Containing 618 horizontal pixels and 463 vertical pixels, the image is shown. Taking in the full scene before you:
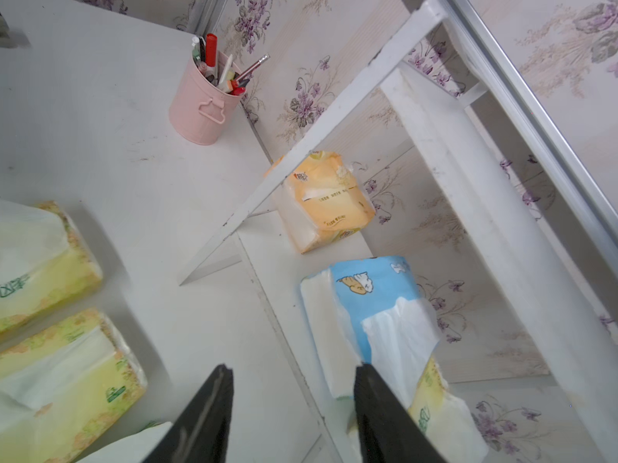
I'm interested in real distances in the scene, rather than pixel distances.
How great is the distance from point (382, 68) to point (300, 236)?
0.560ft

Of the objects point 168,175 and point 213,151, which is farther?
point 213,151

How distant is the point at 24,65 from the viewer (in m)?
0.314

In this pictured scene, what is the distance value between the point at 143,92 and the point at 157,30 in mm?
182

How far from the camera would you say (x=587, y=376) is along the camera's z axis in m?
0.116

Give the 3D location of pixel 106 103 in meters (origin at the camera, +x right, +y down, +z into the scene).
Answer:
(-0.308, -0.181, 0.371)

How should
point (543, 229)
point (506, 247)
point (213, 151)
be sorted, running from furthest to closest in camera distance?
point (213, 151)
point (543, 229)
point (506, 247)

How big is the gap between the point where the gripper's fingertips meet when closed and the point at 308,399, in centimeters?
15.5

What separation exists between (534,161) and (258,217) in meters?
0.379

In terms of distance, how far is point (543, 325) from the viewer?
0.119 meters

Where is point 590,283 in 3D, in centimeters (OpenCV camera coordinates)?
(37.3, 6.4, 37.5)

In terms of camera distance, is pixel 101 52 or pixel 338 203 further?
pixel 101 52

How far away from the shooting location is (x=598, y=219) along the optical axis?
1.062 ft

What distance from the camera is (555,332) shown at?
0.117 m

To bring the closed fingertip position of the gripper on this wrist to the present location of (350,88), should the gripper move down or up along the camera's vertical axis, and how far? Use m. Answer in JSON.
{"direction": "up", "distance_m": 0.122}

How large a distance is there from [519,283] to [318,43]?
524mm

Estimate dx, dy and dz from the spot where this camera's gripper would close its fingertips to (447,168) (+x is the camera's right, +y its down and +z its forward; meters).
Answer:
(0.071, -0.078, 0.032)

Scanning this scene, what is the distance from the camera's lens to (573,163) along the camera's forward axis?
12.59 inches

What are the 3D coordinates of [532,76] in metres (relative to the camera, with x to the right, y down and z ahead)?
(0.283, -0.185, 0.353)

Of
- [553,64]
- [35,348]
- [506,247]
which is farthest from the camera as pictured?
[553,64]

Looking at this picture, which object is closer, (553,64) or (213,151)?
(553,64)

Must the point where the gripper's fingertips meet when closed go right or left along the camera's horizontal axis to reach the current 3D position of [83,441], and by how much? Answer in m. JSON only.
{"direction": "left", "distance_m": 0.174}

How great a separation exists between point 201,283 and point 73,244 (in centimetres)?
15.6

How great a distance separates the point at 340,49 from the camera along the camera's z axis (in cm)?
47.8

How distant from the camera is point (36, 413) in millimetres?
183

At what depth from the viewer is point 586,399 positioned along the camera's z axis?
0.378 feet

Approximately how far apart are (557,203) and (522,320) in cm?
35.3
